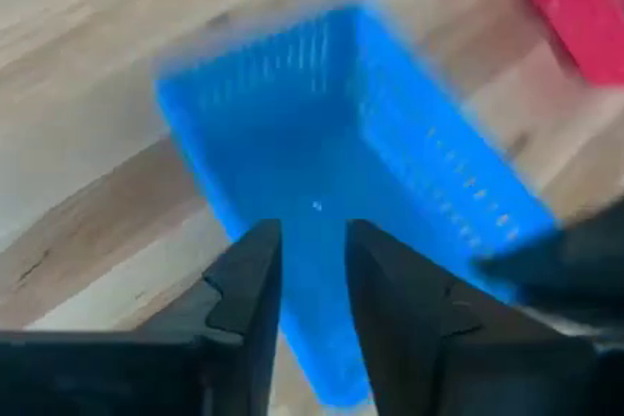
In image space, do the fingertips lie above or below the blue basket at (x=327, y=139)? below
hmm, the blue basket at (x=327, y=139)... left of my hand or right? right
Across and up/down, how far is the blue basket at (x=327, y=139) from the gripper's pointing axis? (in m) right 0.020 m, down 0.032 m
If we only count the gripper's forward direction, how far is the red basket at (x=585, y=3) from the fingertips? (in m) around 0.244 m
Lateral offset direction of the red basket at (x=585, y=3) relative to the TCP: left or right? right
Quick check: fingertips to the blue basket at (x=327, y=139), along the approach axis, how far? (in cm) around 18.0 cm
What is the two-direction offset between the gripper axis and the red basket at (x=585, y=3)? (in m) right 0.202 m, up 0.047 m
